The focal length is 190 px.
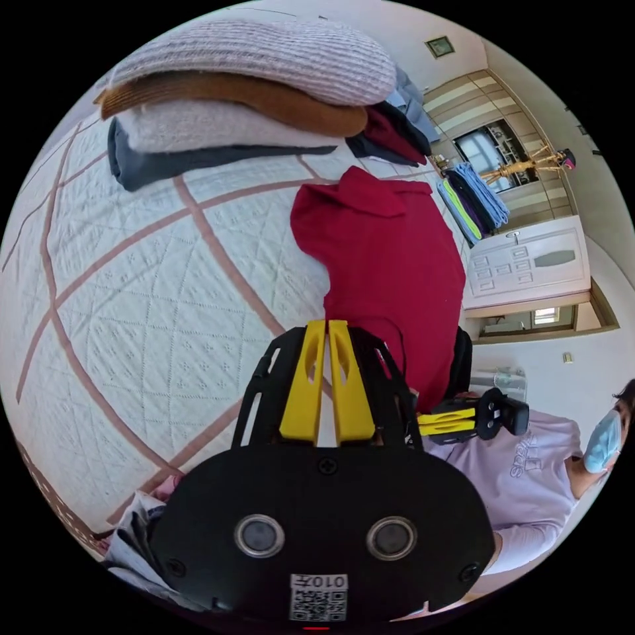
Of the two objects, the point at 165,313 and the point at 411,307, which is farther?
the point at 411,307

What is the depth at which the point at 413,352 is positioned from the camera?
1.072ft

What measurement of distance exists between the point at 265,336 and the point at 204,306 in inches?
2.73

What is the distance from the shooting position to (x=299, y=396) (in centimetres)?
7.5

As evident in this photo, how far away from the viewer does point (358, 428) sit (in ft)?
0.20

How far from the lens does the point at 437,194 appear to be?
68.3 centimetres

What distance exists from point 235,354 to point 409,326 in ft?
0.97

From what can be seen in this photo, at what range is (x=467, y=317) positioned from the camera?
2.46 meters

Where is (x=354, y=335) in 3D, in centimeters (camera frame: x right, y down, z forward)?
(2.0, 0.7, 10.8)

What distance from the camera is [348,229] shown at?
26.6 cm

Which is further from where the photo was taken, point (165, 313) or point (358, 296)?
point (358, 296)

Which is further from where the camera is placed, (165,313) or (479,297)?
(479,297)

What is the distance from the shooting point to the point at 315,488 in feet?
0.13

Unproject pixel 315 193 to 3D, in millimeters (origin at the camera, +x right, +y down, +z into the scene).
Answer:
(-7, -192, 236)

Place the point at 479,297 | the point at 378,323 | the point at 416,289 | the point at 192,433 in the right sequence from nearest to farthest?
the point at 192,433
the point at 378,323
the point at 416,289
the point at 479,297

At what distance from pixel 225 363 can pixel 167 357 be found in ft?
0.19

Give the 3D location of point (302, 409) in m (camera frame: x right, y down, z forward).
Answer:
(-0.007, 0.034, 0.070)

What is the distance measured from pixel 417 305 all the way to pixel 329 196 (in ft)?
0.87

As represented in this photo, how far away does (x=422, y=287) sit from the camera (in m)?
0.37

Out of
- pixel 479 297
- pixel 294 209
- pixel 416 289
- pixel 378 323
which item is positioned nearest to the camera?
pixel 294 209

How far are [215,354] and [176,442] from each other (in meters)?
0.10

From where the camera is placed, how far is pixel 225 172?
17.1 cm

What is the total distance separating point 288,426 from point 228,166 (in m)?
0.29
